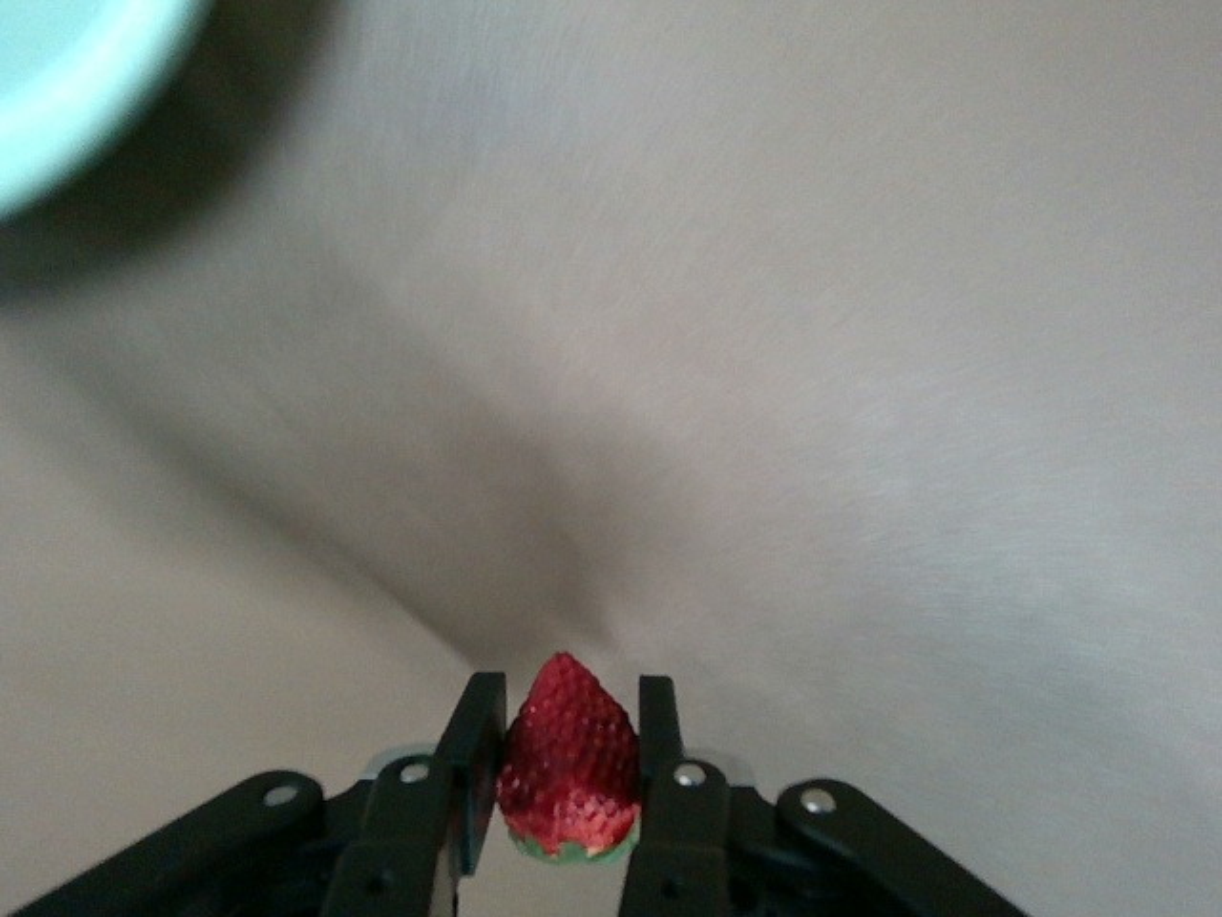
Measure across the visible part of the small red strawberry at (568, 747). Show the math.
Real span ≈ 3.9 cm
Endpoints: (568, 654), (568, 860)
Span in pixels = 860 - 654 = 206 px
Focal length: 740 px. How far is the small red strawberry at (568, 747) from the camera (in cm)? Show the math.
Distance = focal length × real span / span in pixels = 740 × 3.9 / 206 = 14.0 cm
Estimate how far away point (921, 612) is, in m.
0.18
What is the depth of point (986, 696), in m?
0.19
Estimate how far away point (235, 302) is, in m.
0.17
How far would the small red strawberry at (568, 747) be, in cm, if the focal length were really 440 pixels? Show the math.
Distance = focal length × real span / span in pixels = 440 × 3.9 / 206 = 8.3 cm
